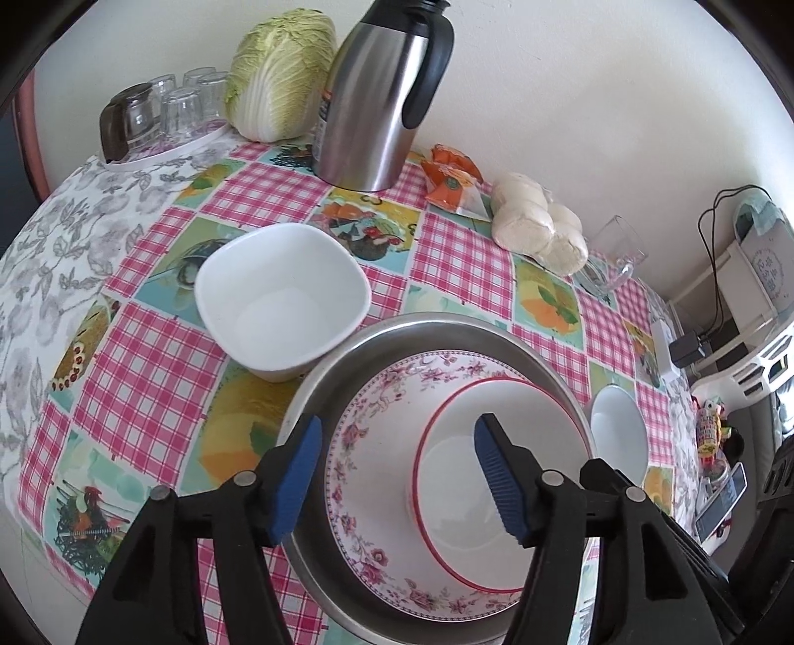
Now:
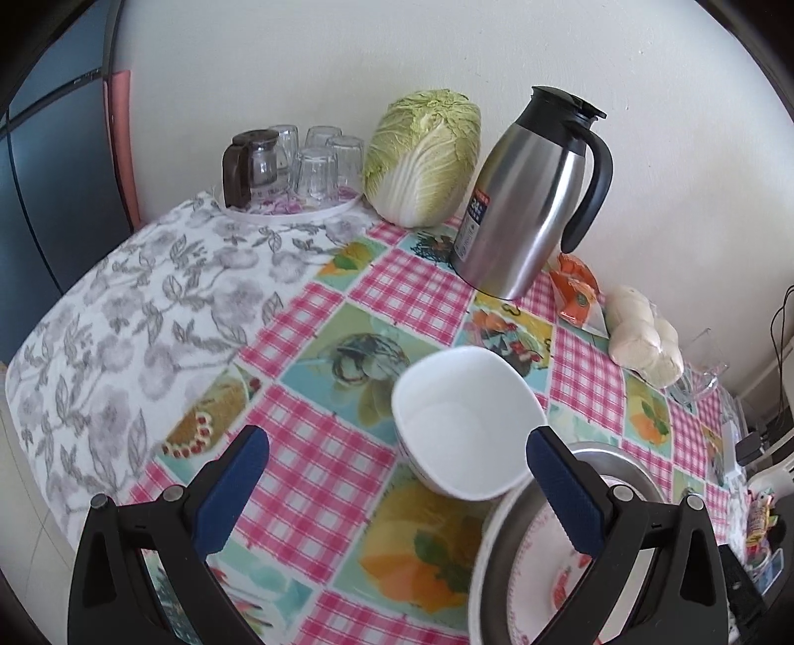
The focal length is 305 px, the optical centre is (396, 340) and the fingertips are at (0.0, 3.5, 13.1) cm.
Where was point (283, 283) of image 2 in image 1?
[146, 214]
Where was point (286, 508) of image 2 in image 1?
[137, 414]
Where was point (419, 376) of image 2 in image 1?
[225, 259]
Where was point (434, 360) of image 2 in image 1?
[244, 242]
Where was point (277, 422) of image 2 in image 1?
[130, 335]
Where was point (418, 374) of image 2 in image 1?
[224, 258]
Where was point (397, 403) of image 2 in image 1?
[200, 290]
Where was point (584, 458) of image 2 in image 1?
[429, 330]
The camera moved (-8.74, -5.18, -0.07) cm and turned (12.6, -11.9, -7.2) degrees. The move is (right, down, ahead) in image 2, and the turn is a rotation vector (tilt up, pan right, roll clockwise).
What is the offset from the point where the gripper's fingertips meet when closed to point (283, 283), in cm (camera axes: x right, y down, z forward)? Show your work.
Same point in image 1: (146, 214)
Lens distortion: too large to triangulate
Estimated depth ≈ 32.7 cm
Right of the camera ≈ -12.9 cm
Down from the camera ≈ -6.6 cm
Offset = (right, down, depth) − fingertips = (-12.9, -6.6, 32.7) − (0.0, 3.5, 13.1) = (-12.9, -10.1, 19.6) cm
Between the fingers? no
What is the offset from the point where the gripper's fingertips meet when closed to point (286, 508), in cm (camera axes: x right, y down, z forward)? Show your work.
Same point in image 1: (137, 414)
Lens distortion: too large to triangulate
Estimated depth ≈ 19.0 cm
Right of the camera ≈ -8.1 cm
Down from the camera ≈ 12.4 cm
Offset = (right, down, depth) − fingertips = (-8.1, 12.4, 19.0) − (0.0, 3.5, 13.1) = (-8.1, 8.9, 5.9) cm
Between the fingers? no
